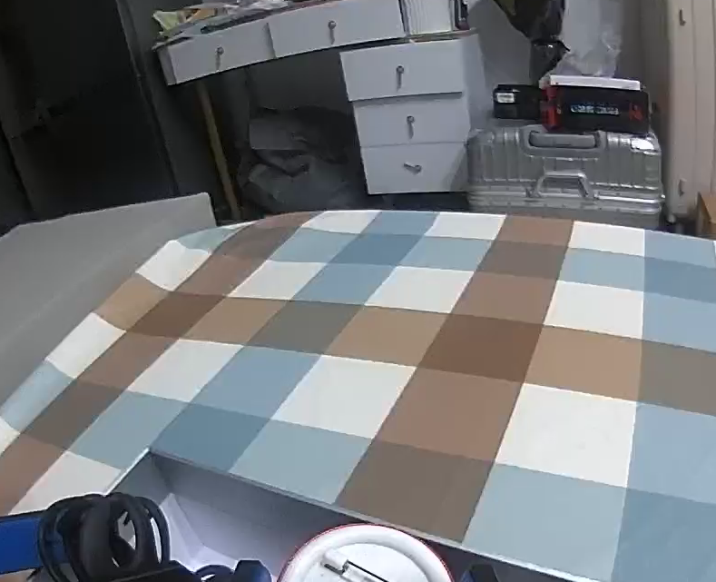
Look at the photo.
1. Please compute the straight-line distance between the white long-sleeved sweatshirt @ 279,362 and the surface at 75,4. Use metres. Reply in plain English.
I can't answer that: there isn't a white long-sleeved sweatshirt in the photo.
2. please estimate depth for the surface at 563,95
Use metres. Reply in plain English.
Looking through the camera, the surface at 563,95 is about 1.183 m away.
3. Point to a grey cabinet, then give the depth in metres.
36,314, 0.410 m
